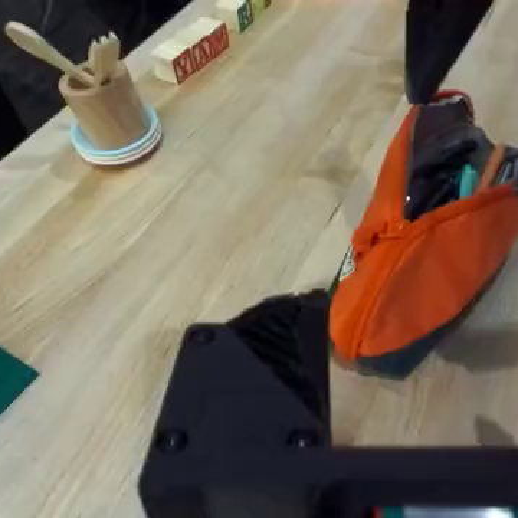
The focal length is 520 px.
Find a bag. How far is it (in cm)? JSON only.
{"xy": [426, 258], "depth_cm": 32.1}
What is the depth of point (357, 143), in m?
0.50
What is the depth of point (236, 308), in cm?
39.2
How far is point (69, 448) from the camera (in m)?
0.33
